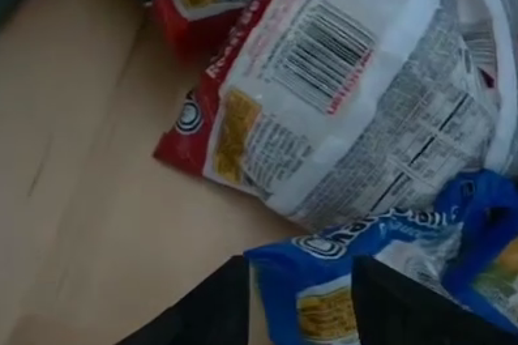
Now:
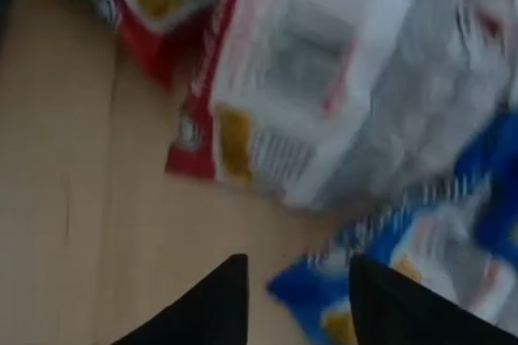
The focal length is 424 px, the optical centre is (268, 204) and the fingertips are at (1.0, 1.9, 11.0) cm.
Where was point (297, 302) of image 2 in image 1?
[273, 277]
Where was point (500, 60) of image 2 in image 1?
[491, 106]
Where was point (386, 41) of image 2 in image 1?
[401, 56]
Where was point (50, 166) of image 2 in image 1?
[38, 117]
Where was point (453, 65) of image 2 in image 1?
[455, 91]
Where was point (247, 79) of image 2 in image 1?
[265, 68]
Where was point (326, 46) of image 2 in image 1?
[346, 51]
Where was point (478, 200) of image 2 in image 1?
[448, 247]
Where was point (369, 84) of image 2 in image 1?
[378, 93]
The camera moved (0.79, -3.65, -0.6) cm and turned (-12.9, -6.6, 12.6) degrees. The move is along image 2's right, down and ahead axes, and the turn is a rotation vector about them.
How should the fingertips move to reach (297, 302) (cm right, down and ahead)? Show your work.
Match in image 1: (273, 277)
Lens distortion: small
Corrected for the turn = (273, 277) rotated by (12.9, 6.6, -12.6) degrees = (327, 173)
Shift in y = 173 - 302 = -129 px
Pixels from centre = 173 - 204 = -31 px
Depth = (focal length * move down - pixels from centre * move ahead) / shift = (424 * (-3.65) - (-31) * (-0.6)) / (-129) = (-1547.6 - 18.6) / (-129) = -1566.2 / (-129) = 12.1 cm
Right of the camera = (x - centre x) * depth / focal length = (297 - 268) * 12.1 / 424 = 0.8 cm
Down from the camera = (y - centre y) * depth / focal length = (302 - 204) * 12.1 / 424 = 2.8 cm
From the fingertips = (right, down, depth) - fingertips = (0.8, 2.8, 12.1) - (1.0, 1.9, 11.0) = (-0.2, 0.9, 1.1) cm
Would the fingertips close on that exact spot? maybe
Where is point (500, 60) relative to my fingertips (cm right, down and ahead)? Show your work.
Match in image 1: (491, 106)
Lens distortion: small
Corrected for the turn = (491, 106) rotated by (12.9, 6.6, -12.6) degrees = (541, -76)
Shift in y = -76 - 60 = -136 px
Pixels from centre = -76 - 204 = -280 px
Depth = (focal length * move down - pixels from centre * move ahead) / shift = (424 * (-3.65) - (-280) * (-0.6)) / (-136) = (-1547.6 - 168) / (-136) = -1715.6 / (-136) = 12.6 cm
Right of the camera = (x - centre x) * depth / focal length = (500 - 268) * 12.6 / 424 = 6.9 cm
Down from the camera = (y - centre y) * depth / focal length = (60 - 204) * 12.6 / 424 = -4.3 cm
From the fingertips = (right, down, depth) - fingertips = (6.9, -4.3, 12.6) - (1.0, 1.9, 11.0) = (5.9, -6.2, 1.6) cm
Would the fingertips close on that exact spot? no
